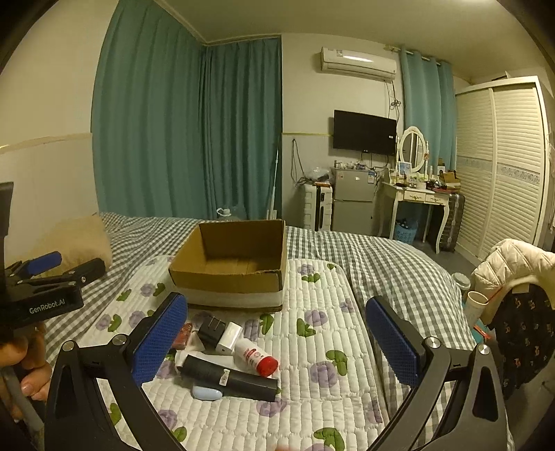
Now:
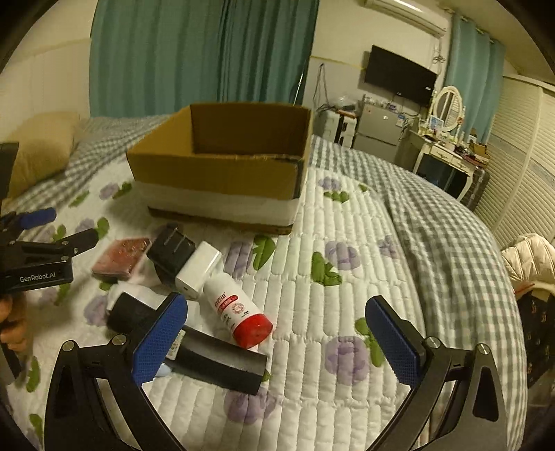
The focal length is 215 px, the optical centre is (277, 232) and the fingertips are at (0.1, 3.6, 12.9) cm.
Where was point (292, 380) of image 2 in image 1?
[294, 389]
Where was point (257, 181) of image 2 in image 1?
[257, 284]
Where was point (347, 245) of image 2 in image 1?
[318, 310]
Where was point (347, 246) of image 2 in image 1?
[318, 311]
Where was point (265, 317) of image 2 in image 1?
[273, 358]
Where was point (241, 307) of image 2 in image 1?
[259, 354]
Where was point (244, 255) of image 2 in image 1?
[255, 327]
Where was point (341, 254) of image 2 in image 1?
[315, 317]
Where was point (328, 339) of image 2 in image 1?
[310, 365]
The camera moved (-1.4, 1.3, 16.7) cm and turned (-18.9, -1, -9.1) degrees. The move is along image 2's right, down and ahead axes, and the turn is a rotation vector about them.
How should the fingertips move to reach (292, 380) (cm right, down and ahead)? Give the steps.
Match in image 1: (294, 389)
Lens distortion: too large to triangulate
Depth ≈ 15.4 cm
Right of the camera ≈ 1.4 cm
Down from the camera ≈ 12.8 cm
Offset = (right, down, depth) − fingertips = (1.4, 12.8, 15.4) − (0.1, 3.6, 12.9) = (1.3, 9.2, 2.5) cm
If I closed now, would that point be between the fingertips? no
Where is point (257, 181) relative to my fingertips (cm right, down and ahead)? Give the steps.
Match in image 1: (257, 284)
Lens distortion: too large to triangulate
Depth ≈ 21.0 cm
Right of the camera ≈ -1.9 cm
Down from the camera ≈ -5.2 cm
Offset = (right, down, depth) − fingertips = (-1.9, -5.2, 21.0) − (0.1, 3.6, 12.9) = (-2.0, -8.8, 8.1) cm
If I closed now, would that point be between the fingertips? no
